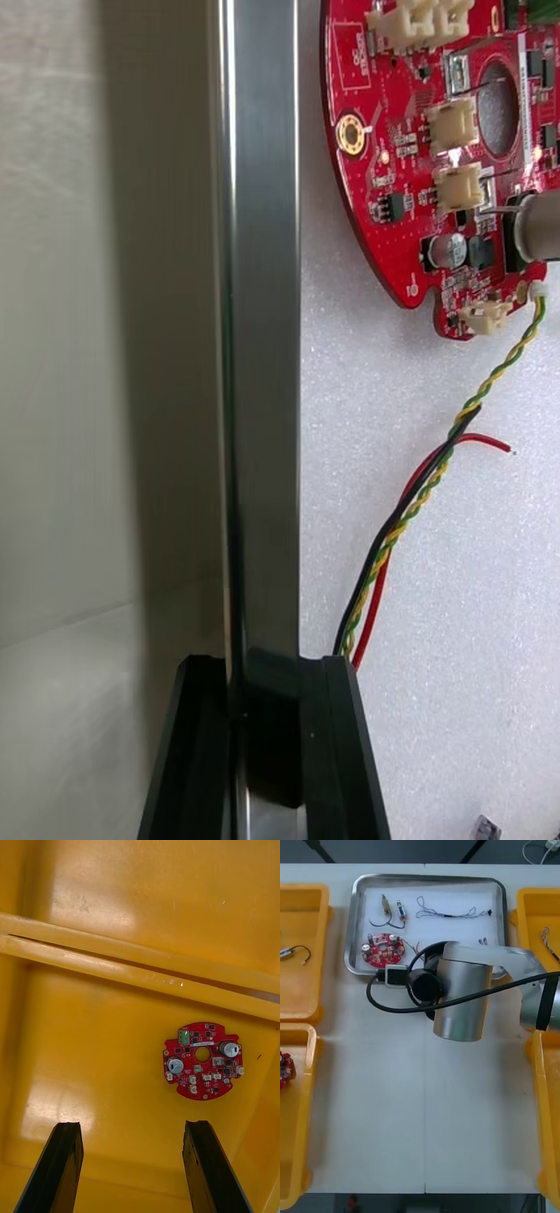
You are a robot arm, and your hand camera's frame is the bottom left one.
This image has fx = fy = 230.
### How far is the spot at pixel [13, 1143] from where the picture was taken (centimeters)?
Somewhere near 29.7 centimeters.

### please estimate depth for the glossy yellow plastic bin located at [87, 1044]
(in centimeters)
Looks like 26.8 centimeters.

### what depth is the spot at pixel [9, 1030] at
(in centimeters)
24.6 centimeters from the camera.

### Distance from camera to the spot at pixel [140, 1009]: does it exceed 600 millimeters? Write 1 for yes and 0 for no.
0

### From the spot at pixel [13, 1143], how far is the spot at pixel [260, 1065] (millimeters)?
Best guess: 329 millimeters.

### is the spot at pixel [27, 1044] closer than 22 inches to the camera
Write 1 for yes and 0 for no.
1

